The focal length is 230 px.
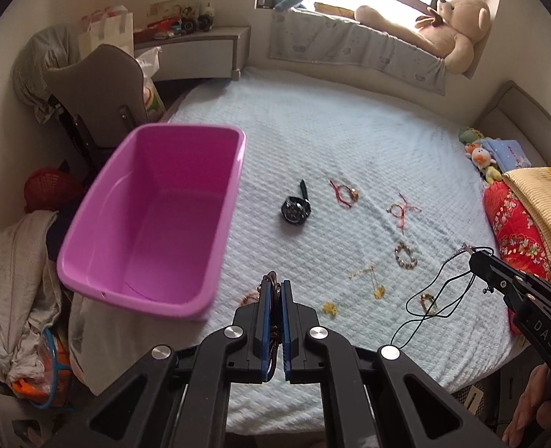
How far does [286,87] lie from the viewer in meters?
0.989

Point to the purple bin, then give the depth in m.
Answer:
(154, 218), 0.494 m

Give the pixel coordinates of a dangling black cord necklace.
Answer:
[432,301]

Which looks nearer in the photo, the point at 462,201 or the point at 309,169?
the point at 309,169

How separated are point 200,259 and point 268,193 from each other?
23.8 centimetres

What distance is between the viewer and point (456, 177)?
31.64 inches

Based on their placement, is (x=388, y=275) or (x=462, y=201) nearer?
(x=388, y=275)

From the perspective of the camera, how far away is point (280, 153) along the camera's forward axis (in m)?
0.676

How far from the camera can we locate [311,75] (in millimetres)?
1153

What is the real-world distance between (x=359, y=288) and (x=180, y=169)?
1.583 feet

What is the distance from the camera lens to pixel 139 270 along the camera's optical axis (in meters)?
0.419

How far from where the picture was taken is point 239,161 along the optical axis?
365mm

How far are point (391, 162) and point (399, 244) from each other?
1.165 feet

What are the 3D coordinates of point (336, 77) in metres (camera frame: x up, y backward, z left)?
(0.872, -1.147, -0.364)

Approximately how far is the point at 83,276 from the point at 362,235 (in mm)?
596

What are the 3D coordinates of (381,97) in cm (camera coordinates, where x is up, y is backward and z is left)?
(75.2, -112.0, -62.7)

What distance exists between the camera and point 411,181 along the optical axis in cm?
71.1

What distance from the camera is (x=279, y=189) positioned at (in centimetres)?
59.5

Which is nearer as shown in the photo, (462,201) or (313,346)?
(313,346)
